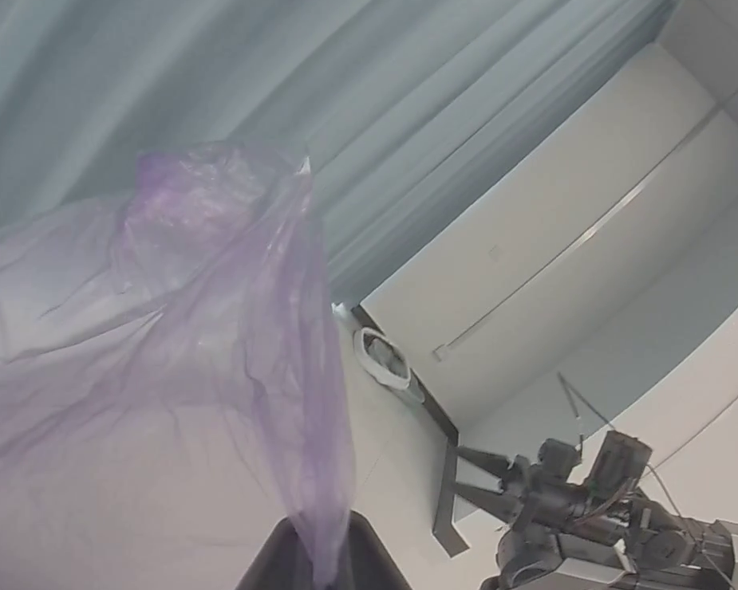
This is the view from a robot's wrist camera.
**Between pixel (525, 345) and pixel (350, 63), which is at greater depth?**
pixel (525, 345)

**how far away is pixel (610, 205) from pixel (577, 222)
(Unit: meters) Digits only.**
0.24

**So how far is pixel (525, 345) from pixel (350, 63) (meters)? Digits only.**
2.08

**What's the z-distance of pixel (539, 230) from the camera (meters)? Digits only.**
2.35

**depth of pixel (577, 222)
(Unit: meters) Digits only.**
2.32

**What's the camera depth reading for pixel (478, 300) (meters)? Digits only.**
2.45

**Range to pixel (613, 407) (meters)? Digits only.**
1.40

